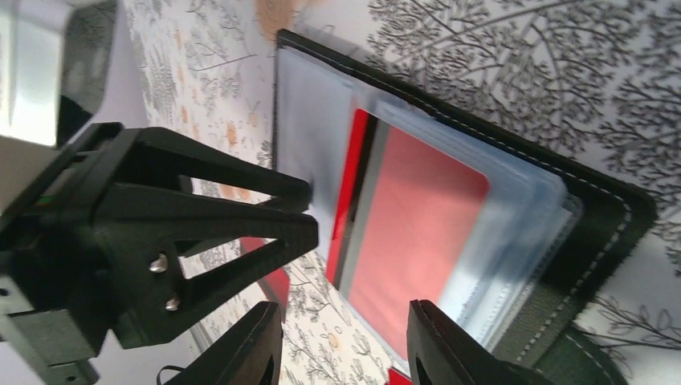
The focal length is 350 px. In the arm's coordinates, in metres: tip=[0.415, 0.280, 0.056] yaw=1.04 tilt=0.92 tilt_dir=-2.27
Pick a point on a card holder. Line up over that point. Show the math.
Card holder: at (611, 220)
Spot straight below the gripper: (429, 278)
Offset right in the picture ≈ 0.043 m
Offset up in the picture ≈ 0.032 m
Picture right, in the arm's axes = (cos(yaw), sin(yaw)) = (cos(1.04), sin(1.04)) = (0.506, 0.862)
Picture up, in the arm's axes = (-sin(yaw), cos(yaw)) = (-0.862, 0.506)
Move = offset right × picture right + offset up × picture up = 0.043 × (0.506, 0.862) + 0.032 × (-0.862, 0.506) = (-0.006, 0.053) m
Goal = tip + move = (0.415, 0.280) + (-0.006, 0.053) = (0.409, 0.333) m
Distance to move = √((-0.006)² + 0.053²) = 0.053 m
Lined up to begin with (within 0.02 m)? 0.053 ≥ 0.02, so no
